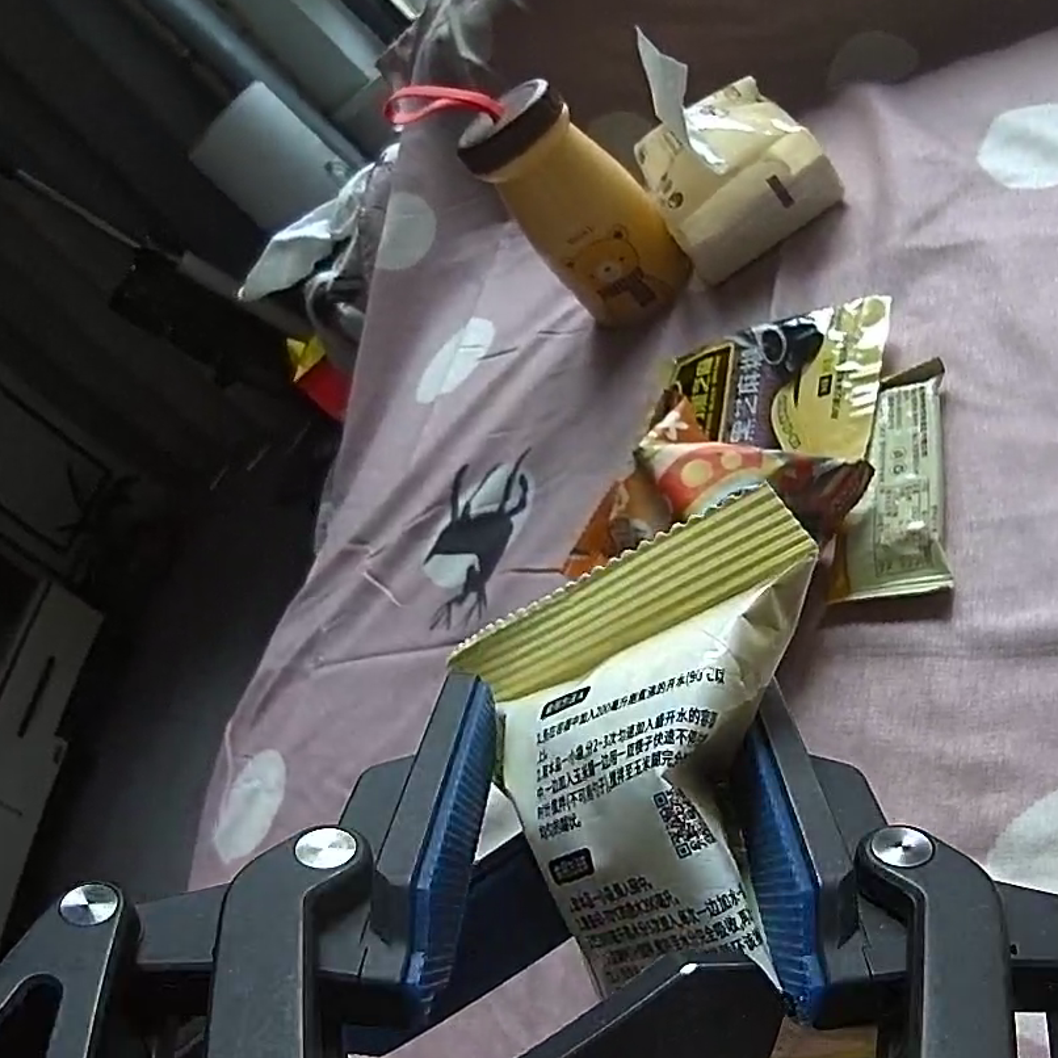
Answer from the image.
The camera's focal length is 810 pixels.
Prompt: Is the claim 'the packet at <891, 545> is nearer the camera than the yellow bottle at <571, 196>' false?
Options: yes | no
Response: no

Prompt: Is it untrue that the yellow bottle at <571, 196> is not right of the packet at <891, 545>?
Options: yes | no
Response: no

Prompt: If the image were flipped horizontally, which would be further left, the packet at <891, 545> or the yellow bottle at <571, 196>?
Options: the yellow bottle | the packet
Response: the packet

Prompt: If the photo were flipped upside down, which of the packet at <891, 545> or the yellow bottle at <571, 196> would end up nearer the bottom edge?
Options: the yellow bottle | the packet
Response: the yellow bottle

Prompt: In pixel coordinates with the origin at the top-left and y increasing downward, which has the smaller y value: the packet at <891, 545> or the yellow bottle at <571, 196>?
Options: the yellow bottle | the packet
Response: the yellow bottle

